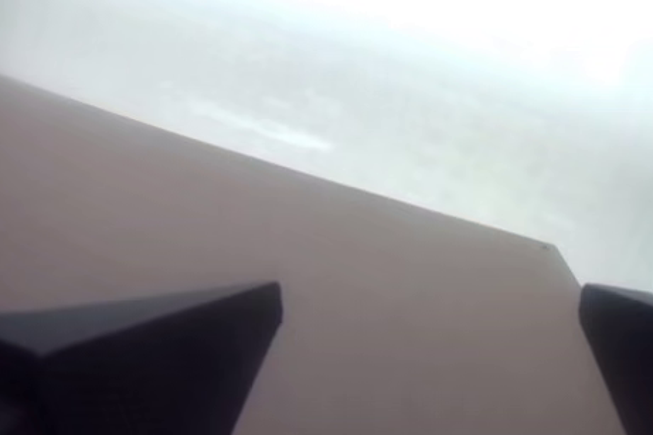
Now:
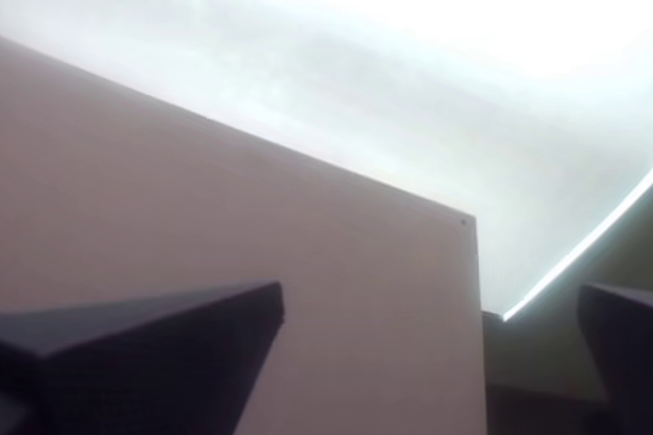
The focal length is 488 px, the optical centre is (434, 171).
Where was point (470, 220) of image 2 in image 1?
[551, 247]
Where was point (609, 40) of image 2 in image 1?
[641, 43]
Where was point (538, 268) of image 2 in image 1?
hidden
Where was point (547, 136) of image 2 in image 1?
[603, 161]
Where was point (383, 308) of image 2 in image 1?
[490, 316]
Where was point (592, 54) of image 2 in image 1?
[629, 61]
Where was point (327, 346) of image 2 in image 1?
[435, 351]
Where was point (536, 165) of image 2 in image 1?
[597, 198]
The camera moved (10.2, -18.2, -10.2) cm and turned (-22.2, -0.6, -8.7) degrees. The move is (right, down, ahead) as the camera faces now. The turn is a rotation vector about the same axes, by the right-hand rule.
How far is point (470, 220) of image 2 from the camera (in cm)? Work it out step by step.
In image 1: (551, 247)
Lens distortion: small
Corrected for the turn = (551, 247) rotated by (22.2, 0.6, 8.7) degrees = (559, 74)
Shift in y = 74 − 220 = -146 px
Pixels from centre = 74 − 171 = -97 px
Depth = (focal length × move down − pixels from centre × move ahead) ÷ shift = (488 × (-18.2) − (-97) × (-10.2)) ÷ (-146) = (-8881.6 − 989.4) ÷ (-146) = -9871 ÷ (-146) = 67.6 cm
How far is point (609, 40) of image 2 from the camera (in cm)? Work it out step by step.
In image 1: (641, 43)
Lens distortion: too large to triangulate
Estimated depth ≈ 63.1 cm
